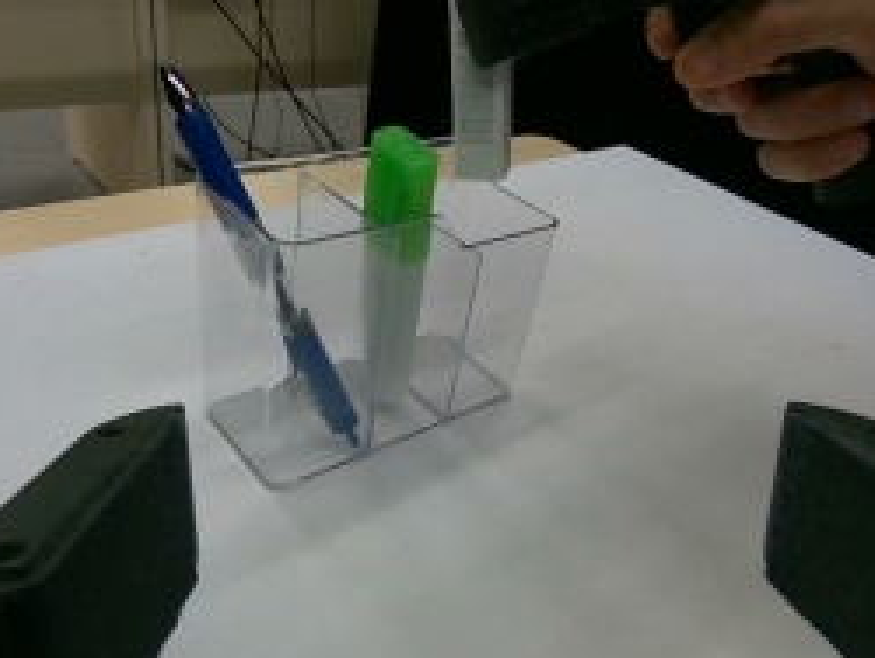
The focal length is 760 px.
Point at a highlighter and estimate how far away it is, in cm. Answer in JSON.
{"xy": [404, 159], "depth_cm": 24.0}
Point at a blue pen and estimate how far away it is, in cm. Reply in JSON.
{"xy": [313, 365], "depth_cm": 25.4}
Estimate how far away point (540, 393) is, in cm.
35.4
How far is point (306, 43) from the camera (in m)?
1.99
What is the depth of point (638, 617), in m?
0.26
